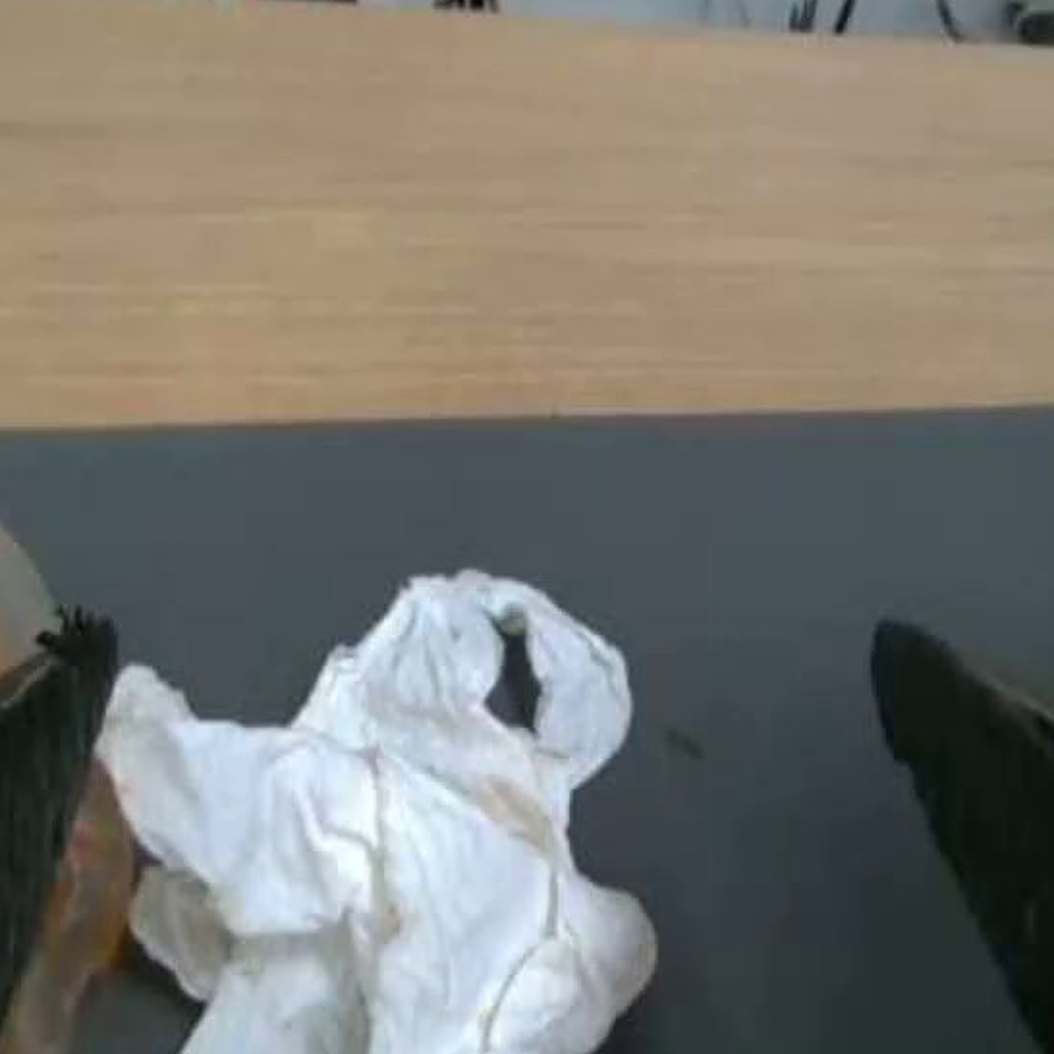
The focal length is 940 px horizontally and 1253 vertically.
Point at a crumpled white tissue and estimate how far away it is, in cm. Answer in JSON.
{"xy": [385, 923], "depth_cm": 13.4}
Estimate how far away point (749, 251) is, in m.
0.324
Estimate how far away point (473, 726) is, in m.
0.165
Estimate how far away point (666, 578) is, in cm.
22.0
